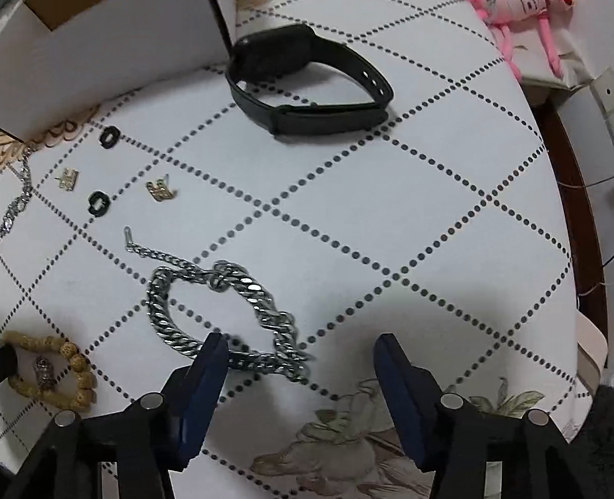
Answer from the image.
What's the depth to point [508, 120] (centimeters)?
13.9 cm.
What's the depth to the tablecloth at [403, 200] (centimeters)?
13.5 cm.
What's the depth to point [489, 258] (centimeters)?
12.9 cm.
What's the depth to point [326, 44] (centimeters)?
12.8 cm.
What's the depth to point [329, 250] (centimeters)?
13.3 cm.
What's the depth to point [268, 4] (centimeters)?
16.0 cm.
